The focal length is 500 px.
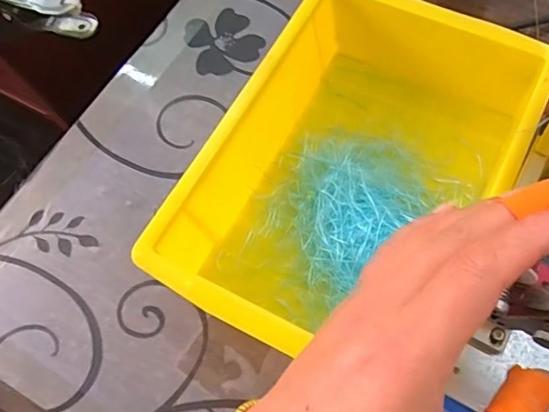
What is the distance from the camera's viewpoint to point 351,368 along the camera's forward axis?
170mm

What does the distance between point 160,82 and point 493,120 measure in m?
0.272

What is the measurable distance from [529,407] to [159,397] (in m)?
0.238

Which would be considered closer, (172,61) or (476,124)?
(476,124)

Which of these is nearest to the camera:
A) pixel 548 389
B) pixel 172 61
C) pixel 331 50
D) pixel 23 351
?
pixel 548 389

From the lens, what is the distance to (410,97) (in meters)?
0.379

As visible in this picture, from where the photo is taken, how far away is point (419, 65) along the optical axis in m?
0.369

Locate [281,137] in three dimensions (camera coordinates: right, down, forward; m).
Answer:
(0.006, -0.051, 0.378)

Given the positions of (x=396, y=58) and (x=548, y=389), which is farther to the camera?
(x=396, y=58)

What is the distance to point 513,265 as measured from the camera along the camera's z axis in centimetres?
15.7

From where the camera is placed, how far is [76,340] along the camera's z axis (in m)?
0.357

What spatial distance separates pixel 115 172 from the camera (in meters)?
0.404

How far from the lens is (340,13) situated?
37.3 centimetres

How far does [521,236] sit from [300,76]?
0.243m

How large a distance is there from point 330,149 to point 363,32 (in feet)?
0.345

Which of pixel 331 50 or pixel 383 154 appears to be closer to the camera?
pixel 383 154

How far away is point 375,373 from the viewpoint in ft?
0.533

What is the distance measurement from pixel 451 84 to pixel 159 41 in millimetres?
257

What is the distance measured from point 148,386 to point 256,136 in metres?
0.176

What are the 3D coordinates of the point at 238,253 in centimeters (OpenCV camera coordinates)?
(-2.4, 3.3, 35.6)

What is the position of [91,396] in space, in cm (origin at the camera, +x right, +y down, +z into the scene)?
(-11.5, 12.2, 34.4)

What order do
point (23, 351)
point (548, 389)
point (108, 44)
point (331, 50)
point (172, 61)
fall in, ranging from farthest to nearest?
point (108, 44), point (172, 61), point (331, 50), point (23, 351), point (548, 389)

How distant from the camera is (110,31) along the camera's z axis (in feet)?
1.808
